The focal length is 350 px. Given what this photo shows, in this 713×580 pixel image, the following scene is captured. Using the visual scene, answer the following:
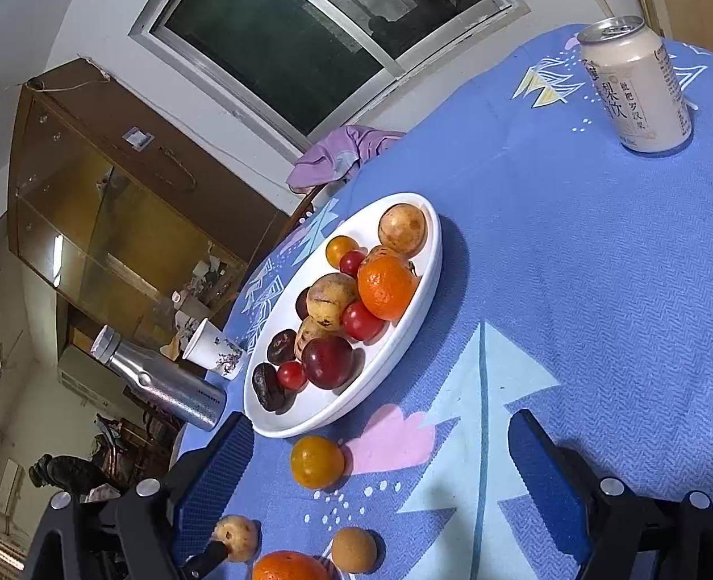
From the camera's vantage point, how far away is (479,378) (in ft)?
0.61

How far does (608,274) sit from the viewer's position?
156 mm

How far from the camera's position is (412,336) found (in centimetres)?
22.3

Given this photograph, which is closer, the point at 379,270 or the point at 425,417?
the point at 425,417

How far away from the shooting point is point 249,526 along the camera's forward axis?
244mm

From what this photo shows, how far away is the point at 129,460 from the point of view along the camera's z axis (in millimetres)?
2668

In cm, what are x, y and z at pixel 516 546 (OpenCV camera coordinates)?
(6.8, 11.1, 11.0)

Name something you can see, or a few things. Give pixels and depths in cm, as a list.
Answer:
- steel bottle (165, 381): 43.1 cm
- drink can (636, 86): 13.4 cm
- white oval plate (376, 360): 20.4 cm
- tan fruit (237, 538): 23.0 cm
- yellow-orange fruit (316, 462): 20.7 cm
- paper cup (213, 353): 48.2 cm

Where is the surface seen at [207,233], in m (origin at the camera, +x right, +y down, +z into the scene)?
(-0.567, -0.222, 1.239)

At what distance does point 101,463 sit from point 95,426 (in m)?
0.51

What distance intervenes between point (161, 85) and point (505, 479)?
1758 mm

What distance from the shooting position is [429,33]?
1106 millimetres

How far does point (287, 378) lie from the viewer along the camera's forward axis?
0.30 m

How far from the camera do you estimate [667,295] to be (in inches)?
4.72

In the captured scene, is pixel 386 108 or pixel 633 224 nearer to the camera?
pixel 633 224

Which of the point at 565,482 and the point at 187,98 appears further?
the point at 187,98

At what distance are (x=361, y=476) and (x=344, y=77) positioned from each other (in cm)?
152.3

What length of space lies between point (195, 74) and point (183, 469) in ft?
5.54
